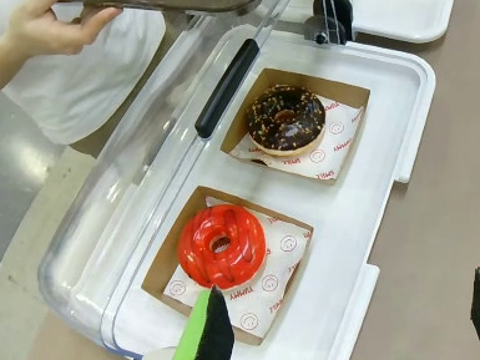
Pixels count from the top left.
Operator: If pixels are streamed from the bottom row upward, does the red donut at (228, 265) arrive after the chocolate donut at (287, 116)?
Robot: no
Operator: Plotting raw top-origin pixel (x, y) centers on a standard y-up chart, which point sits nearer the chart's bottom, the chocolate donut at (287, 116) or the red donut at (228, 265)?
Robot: the chocolate donut
